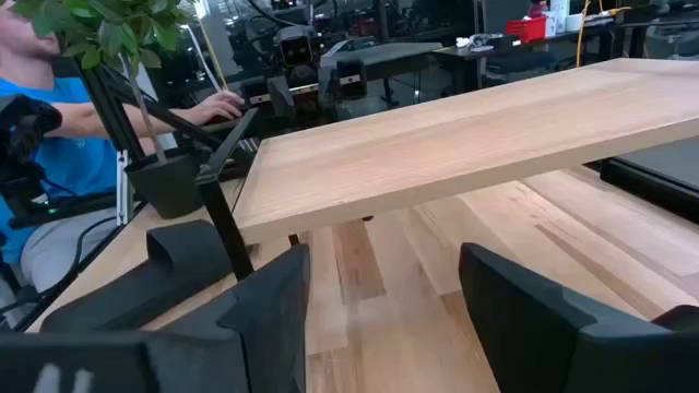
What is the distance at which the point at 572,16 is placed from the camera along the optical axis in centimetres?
244.3

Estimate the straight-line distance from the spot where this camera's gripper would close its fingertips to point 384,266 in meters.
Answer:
0.285

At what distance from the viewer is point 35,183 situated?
73.7 cm

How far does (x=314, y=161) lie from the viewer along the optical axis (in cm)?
28.1

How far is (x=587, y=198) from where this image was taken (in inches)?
17.02

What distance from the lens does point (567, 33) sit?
2433 millimetres

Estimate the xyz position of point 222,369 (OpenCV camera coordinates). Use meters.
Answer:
(-0.019, 0.024, 0.049)

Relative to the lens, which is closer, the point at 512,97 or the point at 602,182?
the point at 512,97

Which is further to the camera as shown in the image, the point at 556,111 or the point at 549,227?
the point at 549,227

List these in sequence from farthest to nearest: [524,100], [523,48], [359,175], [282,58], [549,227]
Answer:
[523,48] > [282,58] > [549,227] > [524,100] > [359,175]

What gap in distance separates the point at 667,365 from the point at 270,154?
312mm

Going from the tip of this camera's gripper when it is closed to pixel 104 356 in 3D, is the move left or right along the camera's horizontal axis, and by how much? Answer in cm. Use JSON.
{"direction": "left", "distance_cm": 3.6}

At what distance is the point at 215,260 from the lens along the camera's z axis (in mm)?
418

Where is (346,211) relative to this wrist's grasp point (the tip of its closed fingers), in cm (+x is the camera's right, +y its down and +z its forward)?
(-1.5, -1.1, 9.4)

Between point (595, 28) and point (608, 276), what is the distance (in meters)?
2.895

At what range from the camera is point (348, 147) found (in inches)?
11.74

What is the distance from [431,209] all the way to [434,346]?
0.223 metres

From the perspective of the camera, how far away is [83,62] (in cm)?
49.5

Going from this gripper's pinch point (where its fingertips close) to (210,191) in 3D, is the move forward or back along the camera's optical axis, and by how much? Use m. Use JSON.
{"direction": "forward", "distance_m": 0.074}

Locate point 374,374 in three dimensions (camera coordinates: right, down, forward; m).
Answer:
(0.015, 0.137, 0.273)

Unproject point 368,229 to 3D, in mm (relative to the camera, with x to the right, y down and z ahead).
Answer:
(18, 42, 463)

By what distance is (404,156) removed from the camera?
25.4 cm

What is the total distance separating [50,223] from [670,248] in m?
1.034

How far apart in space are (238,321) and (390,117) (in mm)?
333

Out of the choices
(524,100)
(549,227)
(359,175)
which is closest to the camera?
(359,175)

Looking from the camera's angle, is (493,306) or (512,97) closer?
(493,306)

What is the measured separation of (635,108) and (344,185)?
0.704ft
